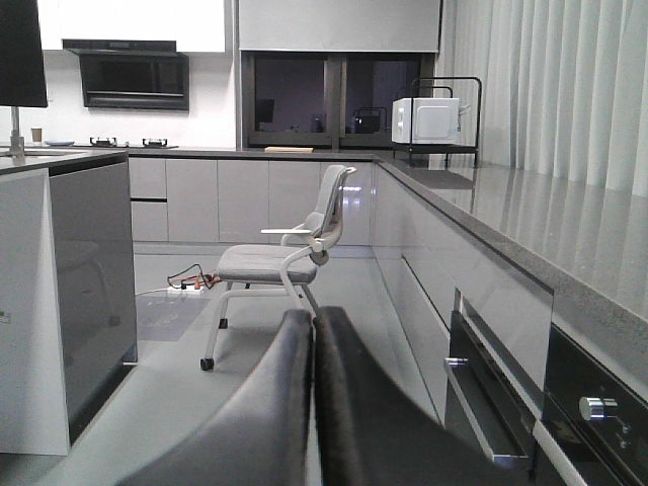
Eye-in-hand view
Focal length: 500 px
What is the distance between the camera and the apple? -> not in the image
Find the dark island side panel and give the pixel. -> x=91, y=293
